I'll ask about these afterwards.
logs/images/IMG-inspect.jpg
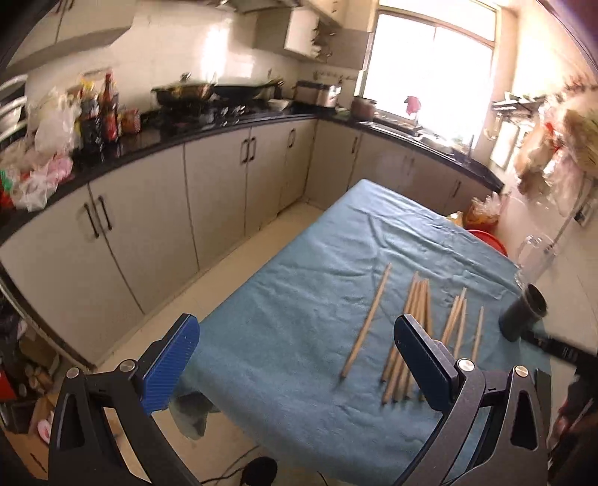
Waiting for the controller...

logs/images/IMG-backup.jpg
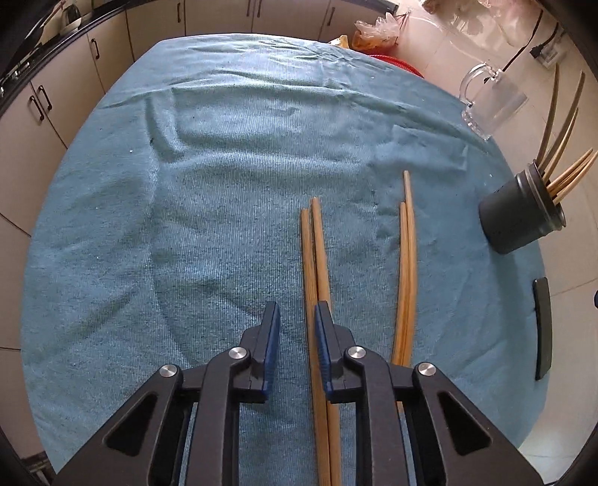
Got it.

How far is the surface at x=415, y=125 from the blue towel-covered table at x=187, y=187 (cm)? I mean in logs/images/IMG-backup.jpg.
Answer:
27.2
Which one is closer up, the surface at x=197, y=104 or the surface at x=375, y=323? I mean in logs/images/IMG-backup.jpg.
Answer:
surface at x=375, y=323
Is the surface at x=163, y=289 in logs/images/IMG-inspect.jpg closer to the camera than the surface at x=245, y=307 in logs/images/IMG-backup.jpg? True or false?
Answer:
false
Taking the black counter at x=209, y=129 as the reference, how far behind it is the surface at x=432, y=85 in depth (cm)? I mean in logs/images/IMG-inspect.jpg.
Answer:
56.3
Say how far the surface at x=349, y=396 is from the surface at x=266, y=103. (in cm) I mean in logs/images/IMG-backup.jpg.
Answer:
23.2
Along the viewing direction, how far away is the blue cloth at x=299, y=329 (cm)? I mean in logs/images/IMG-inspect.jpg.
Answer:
27.3
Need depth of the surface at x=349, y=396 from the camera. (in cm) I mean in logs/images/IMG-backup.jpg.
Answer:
6.8
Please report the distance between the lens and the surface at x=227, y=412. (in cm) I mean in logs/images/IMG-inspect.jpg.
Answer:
19.4
